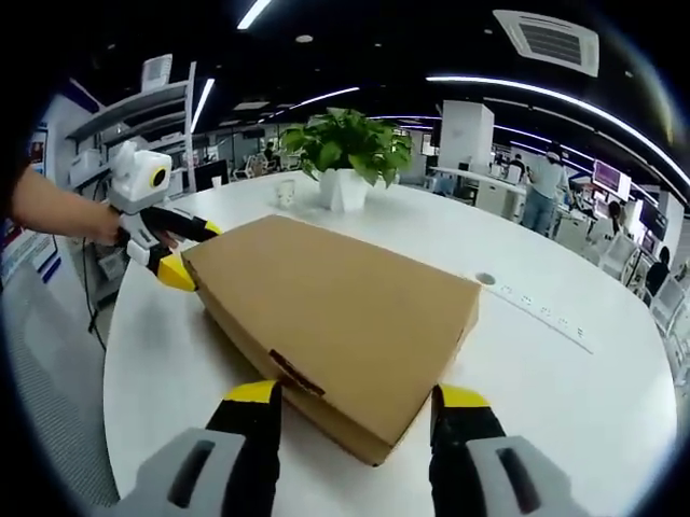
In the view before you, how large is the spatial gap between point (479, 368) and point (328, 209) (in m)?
0.588

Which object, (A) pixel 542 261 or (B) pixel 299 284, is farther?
(A) pixel 542 261

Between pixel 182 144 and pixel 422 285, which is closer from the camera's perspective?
pixel 422 285

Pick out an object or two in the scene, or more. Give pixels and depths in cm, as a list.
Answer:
- leafy green potted plant [348, 150]: 52.0 cm
- box [339, 318]: 13.3 cm

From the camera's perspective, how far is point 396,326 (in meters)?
0.127

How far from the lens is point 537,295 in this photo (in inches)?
12.65

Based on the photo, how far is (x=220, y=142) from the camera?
15.647 feet

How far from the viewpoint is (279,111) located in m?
5.070

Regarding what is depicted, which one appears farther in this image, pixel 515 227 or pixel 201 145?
pixel 201 145

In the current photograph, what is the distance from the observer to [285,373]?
0.105m

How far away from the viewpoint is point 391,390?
0.092 metres

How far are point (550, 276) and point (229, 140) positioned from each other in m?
7.249

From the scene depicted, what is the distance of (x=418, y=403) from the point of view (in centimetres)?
8.7

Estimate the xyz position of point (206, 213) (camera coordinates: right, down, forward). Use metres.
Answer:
(-0.543, -0.241, 0.677)

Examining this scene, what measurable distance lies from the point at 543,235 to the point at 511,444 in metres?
2.865

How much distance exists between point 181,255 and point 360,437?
25.4 cm

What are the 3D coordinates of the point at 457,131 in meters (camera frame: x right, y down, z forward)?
(2.307, -3.337, 3.953)

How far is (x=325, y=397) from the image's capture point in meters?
0.089
